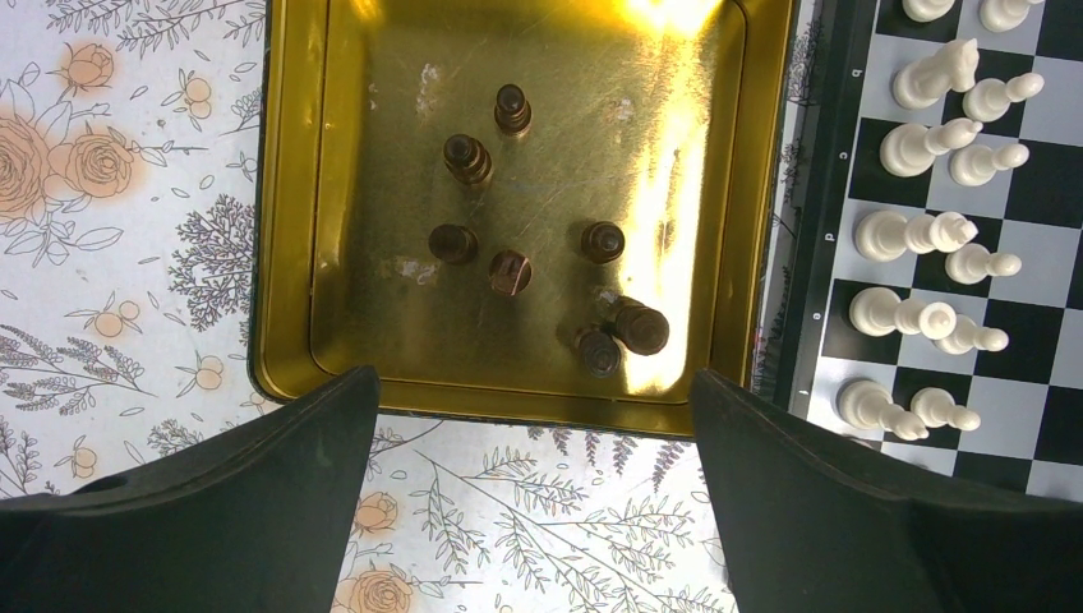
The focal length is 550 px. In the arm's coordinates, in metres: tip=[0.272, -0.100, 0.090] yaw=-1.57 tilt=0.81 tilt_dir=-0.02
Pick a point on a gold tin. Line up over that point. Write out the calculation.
Gold tin: at (648, 75)
Spot straight below the gripper: (534, 345)
Error right in the image: about 0.045 m
Error up in the image: about 0.109 m
Image right, in the arm's axes = (cos(yaw), sin(yaw)) = (cos(-1.57), sin(-1.57)) = (0.001, -1.000)
Image up, in the arm's axes = (-sin(yaw), cos(yaw)) = (1.000, 0.001)
Move = error right * image right + error up * image up = 0.045 * (0.001, -1.000) + 0.109 * (1.000, 0.001) = (0.109, -0.045) m
New position = tip + move = (0.272, -0.100) + (0.109, -0.045) = (0.381, -0.145) m
Length of the move = sqrt(0.109^2 + (-0.045)^2) = 0.118 m
Lined up already (within 0.02 m)? 0.118 >= 0.02, so no
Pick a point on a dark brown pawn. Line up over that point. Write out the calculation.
Dark brown pawn: at (468, 160)
Spot straight below the gripper: (534, 345)
Error right in the image: about -0.024 m
Error up in the image: about 0.068 m
Image right, in the arm's axes = (cos(yaw), sin(yaw)) = (cos(-1.57), sin(-1.57)) = (0.001, -1.000)
Image up, in the arm's axes = (-sin(yaw), cos(yaw)) = (1.000, 0.001)
Move = error right * image right + error up * image up = -0.024 * (0.001, -1.000) + 0.068 * (1.000, 0.001) = (0.068, 0.024) m
New position = tip + move = (0.272, -0.100) + (0.068, 0.024) = (0.340, -0.076) m
Length of the move = sqrt(0.068^2 + 0.024^2) = 0.072 m
Lined up already (within 0.02 m)? 0.072 >= 0.02, so no
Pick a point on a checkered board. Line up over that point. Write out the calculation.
Checkered board: at (1017, 383)
Spot straight below the gripper: (534, 345)
Error right in the image: about 0.195 m
Error up in the image: about -0.014 m
Image right, in the arm's axes = (cos(yaw), sin(yaw)) = (cos(-1.57), sin(-1.57)) = (0.001, -1.000)
Image up, in the arm's axes = (-sin(yaw), cos(yaw)) = (1.000, 0.001)
Move = error right * image right + error up * image up = 0.195 * (0.001, -1.000) + (-0.014) * (1.000, 0.001) = (-0.014, -0.195) m
New position = tip + move = (0.272, -0.100) + (-0.014, -0.195) = (0.258, -0.295) m
Length of the move = sqrt((-0.014)^2 + (-0.195)^2) = 0.196 m
Lined up already (within 0.02 m)? 0.196 >= 0.02, so no
